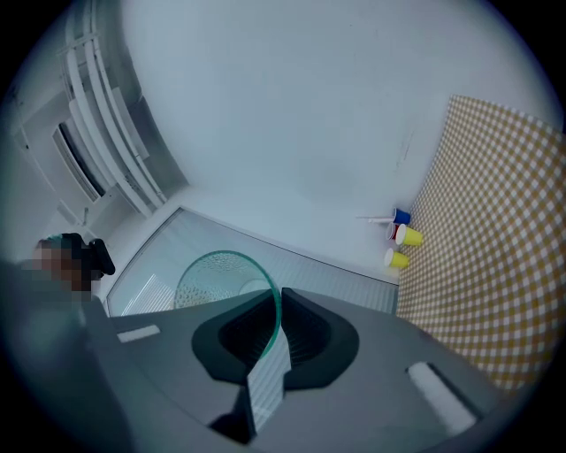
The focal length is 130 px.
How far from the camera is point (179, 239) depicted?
804mm

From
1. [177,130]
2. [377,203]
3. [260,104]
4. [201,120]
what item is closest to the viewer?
[260,104]

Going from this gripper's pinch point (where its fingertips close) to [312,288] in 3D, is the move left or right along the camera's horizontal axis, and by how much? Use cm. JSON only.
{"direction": "right", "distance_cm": 12.6}

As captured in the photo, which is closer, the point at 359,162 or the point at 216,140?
the point at 359,162

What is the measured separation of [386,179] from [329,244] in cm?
37.2

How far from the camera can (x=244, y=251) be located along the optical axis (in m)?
0.655

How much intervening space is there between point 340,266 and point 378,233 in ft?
0.855

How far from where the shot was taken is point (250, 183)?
859 mm

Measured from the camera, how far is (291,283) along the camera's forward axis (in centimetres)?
51.9

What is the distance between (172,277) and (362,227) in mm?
1059

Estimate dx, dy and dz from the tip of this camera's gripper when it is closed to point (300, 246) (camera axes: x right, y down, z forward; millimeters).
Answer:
(89, 49, 497)

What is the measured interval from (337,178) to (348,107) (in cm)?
29.1

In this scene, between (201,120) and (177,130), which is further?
(177,130)

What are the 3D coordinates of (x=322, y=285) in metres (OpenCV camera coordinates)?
(0.158, 0.242, 0.491)

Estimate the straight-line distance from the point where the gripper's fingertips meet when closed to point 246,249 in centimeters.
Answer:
58.6

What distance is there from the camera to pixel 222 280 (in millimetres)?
119

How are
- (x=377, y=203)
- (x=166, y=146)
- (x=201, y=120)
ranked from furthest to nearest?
(x=166, y=146) > (x=201, y=120) > (x=377, y=203)

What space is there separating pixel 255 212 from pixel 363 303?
711 millimetres

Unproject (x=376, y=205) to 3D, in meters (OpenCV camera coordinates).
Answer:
(0.438, -0.086, 0.547)

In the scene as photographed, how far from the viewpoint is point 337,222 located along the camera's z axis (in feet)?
2.122

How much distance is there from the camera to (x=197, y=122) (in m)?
0.649

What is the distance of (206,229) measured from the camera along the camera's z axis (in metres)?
0.812

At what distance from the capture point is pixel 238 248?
26.58 inches

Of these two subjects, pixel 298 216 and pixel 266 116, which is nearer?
pixel 266 116

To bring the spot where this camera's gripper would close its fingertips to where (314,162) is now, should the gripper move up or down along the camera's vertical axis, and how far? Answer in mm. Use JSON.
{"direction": "up", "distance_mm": 330}

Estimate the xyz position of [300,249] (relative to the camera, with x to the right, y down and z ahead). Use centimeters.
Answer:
(8.1, 11.7, 59.6)

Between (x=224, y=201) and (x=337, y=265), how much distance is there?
2.862ft
